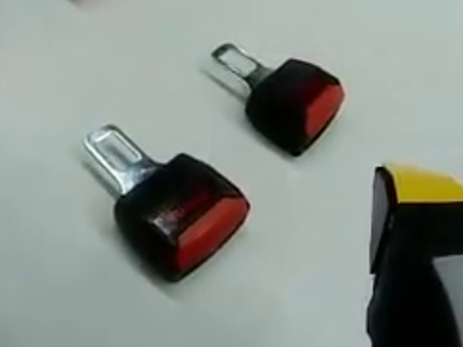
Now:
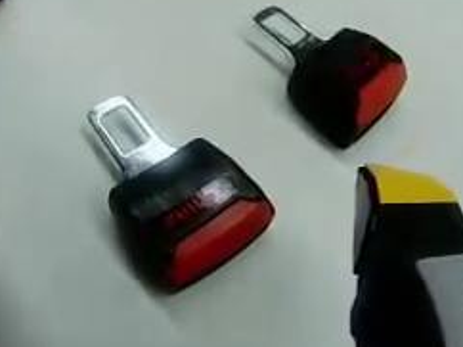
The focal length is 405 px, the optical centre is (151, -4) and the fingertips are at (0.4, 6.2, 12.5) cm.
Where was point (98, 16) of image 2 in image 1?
[75, 56]
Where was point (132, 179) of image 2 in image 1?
[133, 189]
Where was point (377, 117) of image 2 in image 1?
[322, 129]
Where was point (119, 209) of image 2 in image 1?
[125, 215]
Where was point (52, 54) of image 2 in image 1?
[38, 91]
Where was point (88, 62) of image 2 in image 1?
[71, 97]
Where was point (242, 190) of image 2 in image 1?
[224, 190]
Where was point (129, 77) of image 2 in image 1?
[109, 108]
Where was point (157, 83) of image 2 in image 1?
[133, 112]
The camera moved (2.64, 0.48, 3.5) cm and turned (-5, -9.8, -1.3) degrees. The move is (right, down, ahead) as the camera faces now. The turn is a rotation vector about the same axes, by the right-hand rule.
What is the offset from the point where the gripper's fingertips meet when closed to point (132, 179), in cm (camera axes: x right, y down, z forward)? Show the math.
In image 1: (133, 189)
Lens distortion: noticeable, but triangulation still works here
Corrected for the turn = (133, 189) rotated by (5, 9.8, 1.3) degrees = (198, 149)
Disparity in x = 198 - 132 = 66 px
Pixels from centre = 198 - 151 = 47 px
Depth = (focal length * move right - pixels from centre * move ahead) / disparity = (405 * 2.64 - 47 * 3.5) / 66 = (1069.2 - 164.5) / 66 = 904.7 / 66 = 13.7 cm
Right of the camera: about -0.7 cm
Down from the camera: about 6.7 cm
Offset = (right, down, depth) - fingertips = (-0.7, 6.7, 13.7) - (0.4, 6.2, 12.5) = (-1.1, 0.5, 1.2) cm
Between the fingers? maybe
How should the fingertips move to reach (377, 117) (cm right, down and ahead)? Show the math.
In image 1: (322, 129)
Lens distortion: too large to triangulate
Depth: about 16.9 cm
Right of the camera: about 11.0 cm
Down from the camera: about 5.9 cm
Offset = (right, down, depth) - fingertips = (11.0, 5.9, 16.9) - (0.4, 6.2, 12.5) = (10.6, -0.3, 4.4) cm
Between the fingers? no
